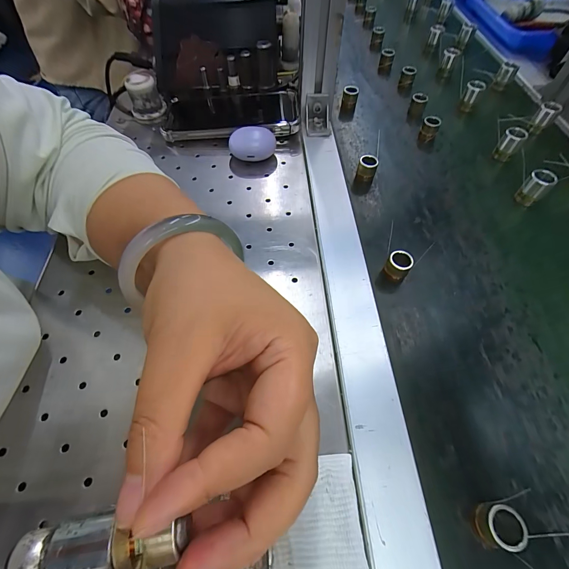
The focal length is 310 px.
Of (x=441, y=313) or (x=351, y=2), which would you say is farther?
(x=351, y=2)

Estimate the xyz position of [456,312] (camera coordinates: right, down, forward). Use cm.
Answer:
(14.6, 2.4, 26.0)

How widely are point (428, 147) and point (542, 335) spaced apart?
25.2cm

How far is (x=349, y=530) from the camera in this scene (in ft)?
0.558

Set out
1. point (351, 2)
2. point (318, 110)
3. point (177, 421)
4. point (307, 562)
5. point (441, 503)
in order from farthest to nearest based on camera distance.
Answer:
point (351, 2)
point (318, 110)
point (441, 503)
point (307, 562)
point (177, 421)

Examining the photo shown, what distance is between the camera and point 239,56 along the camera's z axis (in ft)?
1.220

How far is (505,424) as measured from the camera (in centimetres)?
21.2

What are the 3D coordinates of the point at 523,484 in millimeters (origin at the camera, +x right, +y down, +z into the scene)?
(151, 126, 193)

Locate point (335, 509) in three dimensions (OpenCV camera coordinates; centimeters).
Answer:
(2.9, 12.9, 17.6)

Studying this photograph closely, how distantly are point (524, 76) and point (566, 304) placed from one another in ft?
1.281

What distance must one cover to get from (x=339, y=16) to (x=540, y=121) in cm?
28.2

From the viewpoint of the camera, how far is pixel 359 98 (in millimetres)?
416

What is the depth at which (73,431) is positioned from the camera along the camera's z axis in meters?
0.206

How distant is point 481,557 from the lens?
0.175 m

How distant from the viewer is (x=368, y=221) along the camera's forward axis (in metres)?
0.315

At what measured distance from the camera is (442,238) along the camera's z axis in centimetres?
30.4

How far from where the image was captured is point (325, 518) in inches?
6.83

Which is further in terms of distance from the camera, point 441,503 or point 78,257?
point 78,257

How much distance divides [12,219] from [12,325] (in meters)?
0.099

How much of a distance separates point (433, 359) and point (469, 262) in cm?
11.1

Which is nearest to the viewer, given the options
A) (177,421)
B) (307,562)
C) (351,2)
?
(177,421)

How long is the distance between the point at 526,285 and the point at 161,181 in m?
0.318

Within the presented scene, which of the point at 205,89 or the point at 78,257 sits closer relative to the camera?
the point at 78,257
